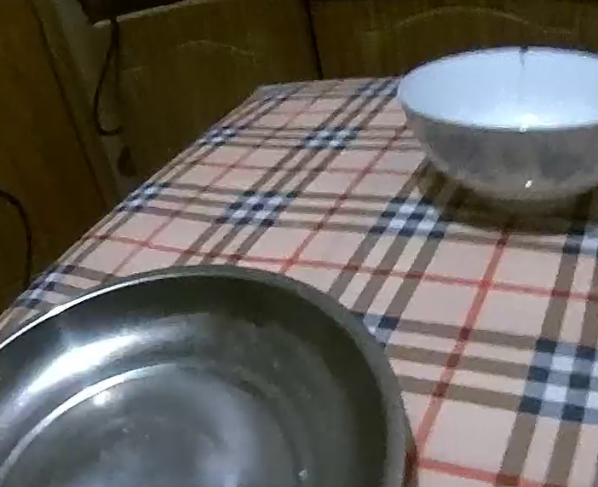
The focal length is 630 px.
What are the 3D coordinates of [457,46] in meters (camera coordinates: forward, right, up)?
(0.668, 0.166, 0.224)

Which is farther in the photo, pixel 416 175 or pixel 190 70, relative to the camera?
pixel 190 70

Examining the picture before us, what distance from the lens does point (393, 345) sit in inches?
10.04

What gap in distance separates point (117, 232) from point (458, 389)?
0.796ft

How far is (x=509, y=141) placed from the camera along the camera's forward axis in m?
0.259

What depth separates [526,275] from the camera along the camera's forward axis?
0.274 metres

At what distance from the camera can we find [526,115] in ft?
1.134

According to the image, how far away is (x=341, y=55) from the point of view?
2.447ft

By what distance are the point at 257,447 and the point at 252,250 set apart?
5.49 inches

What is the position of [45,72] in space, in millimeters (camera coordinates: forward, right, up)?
(913, -391, 280)

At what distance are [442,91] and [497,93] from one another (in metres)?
0.035

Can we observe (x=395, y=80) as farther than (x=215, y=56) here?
No

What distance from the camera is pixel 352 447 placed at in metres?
0.196

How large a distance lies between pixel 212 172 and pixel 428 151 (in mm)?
180

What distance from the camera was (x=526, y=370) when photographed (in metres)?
0.226

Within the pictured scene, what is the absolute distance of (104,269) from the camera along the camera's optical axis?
0.352m

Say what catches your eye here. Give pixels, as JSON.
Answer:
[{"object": "white bowl", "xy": [522, 129]}]
